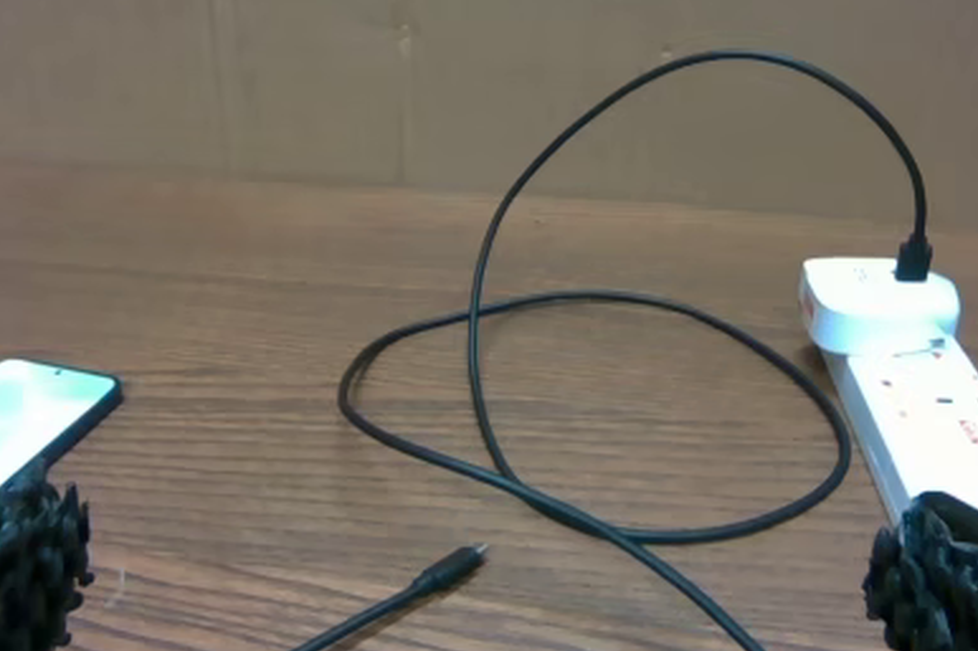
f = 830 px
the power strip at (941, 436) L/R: right
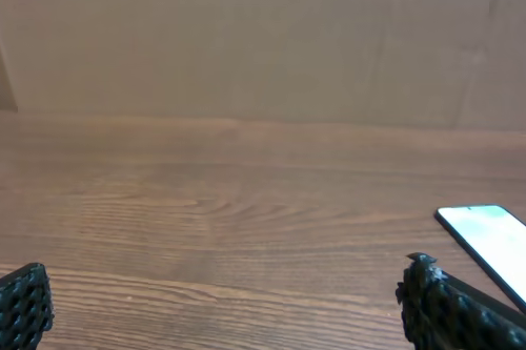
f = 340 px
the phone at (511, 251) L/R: right
